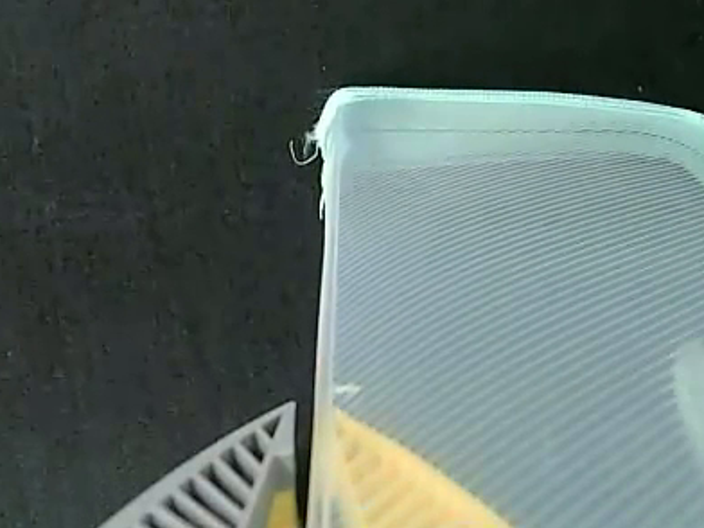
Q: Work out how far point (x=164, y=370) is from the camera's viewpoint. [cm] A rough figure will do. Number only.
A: 26
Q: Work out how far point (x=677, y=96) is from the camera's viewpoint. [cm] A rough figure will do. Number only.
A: 25
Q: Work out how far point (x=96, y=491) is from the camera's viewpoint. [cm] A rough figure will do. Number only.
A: 27
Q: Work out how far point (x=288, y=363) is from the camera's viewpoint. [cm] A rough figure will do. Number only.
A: 26
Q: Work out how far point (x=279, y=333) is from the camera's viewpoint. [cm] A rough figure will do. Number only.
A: 26
